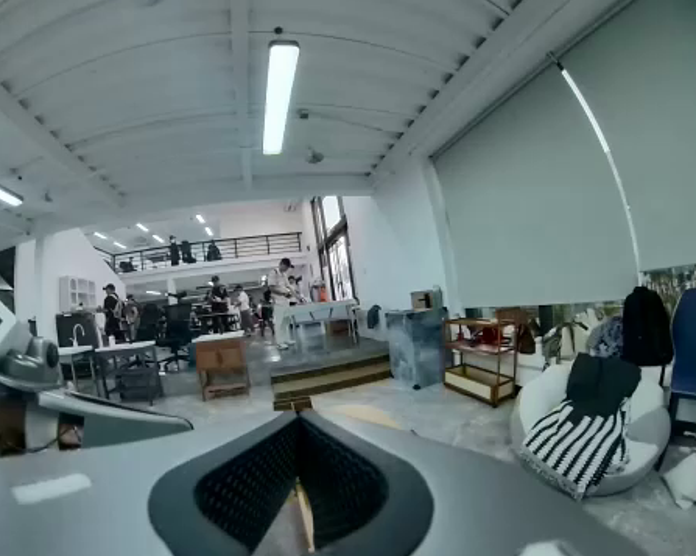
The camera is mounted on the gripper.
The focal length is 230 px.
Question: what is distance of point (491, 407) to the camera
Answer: 1651 millimetres

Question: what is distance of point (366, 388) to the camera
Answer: 2488 millimetres

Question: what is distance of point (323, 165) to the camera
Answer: 3148 millimetres

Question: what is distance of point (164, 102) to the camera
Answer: 1338 millimetres

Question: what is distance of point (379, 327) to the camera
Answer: 3653 millimetres

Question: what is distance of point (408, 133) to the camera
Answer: 2631 millimetres

